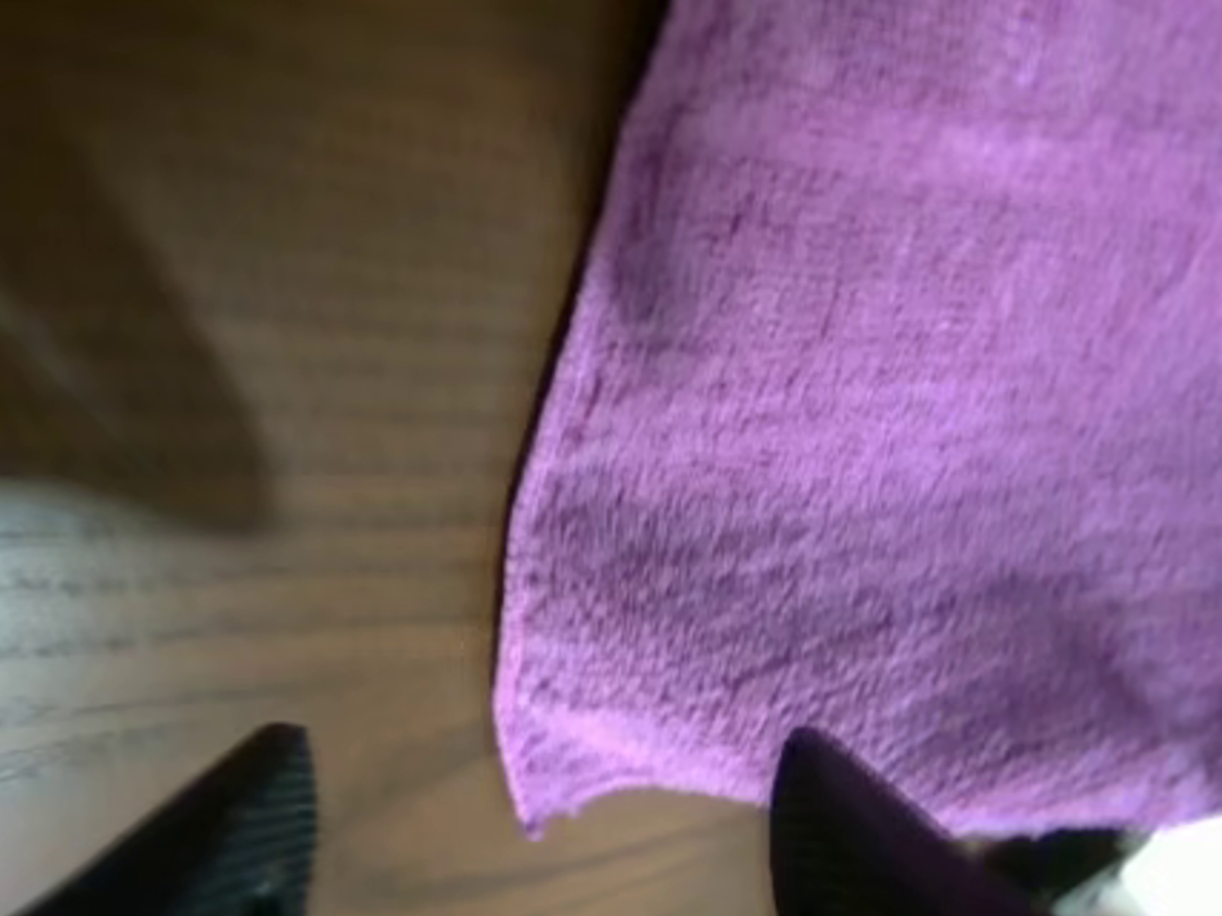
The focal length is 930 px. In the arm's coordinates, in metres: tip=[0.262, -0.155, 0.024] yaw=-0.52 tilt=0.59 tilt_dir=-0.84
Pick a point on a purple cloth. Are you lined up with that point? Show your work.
Purple cloth: at (980, 499)
Going straight down, the gripper lands at: (373, 557)
Offset right in the image ≈ 0.120 m
Offset up in the image ≈ -0.033 m, after correcting for the viewing angle (in raw pixels, the point is above the landing spot)
Image right, in the arm's axes = (cos(yaw), sin(yaw)) = (cos(-0.52), sin(-0.52)) = (0.868, -0.497)
Image up, in the arm's axes = (-sin(yaw), cos(yaw)) = (0.497, 0.868)
Move = offset right × image right + offset up × image up = 0.120 × (0.868, -0.497) + (-0.033) × (0.497, 0.868) = (0.088, -0.088) m
Target = tip + move = (0.262, -0.155) + (0.088, -0.088) = (0.350, -0.243) m
Length of the move = √(0.088² + (-0.088)²) = 0.124 m
Lined up (within 0.02 m)? 0.124 ≥ 0.02, so no
